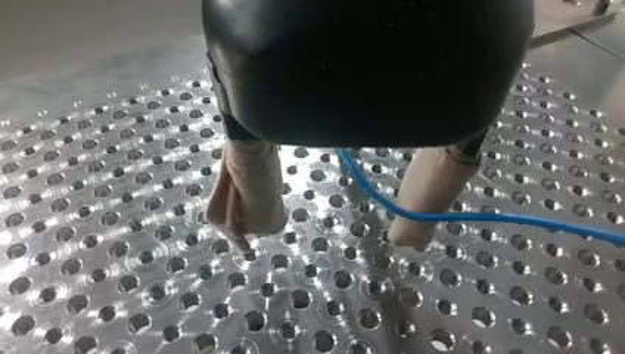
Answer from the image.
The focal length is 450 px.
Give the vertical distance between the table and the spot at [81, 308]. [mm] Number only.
0
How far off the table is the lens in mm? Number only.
161
